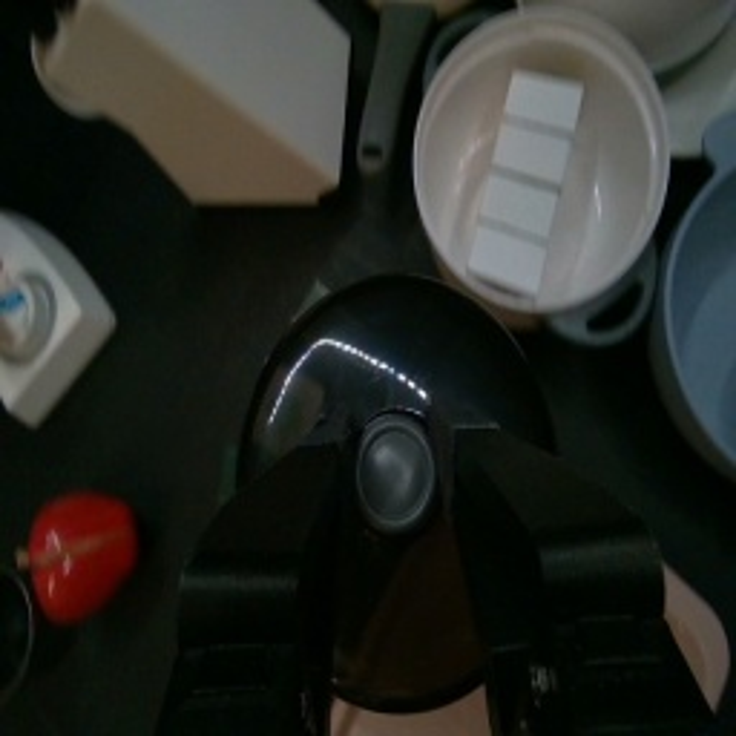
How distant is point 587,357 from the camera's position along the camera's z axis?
30.2 centimetres

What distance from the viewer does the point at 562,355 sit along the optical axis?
1.002ft

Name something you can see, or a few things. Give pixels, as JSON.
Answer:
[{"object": "pot lid", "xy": [389, 461]}, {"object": "white bowl", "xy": [539, 159]}]
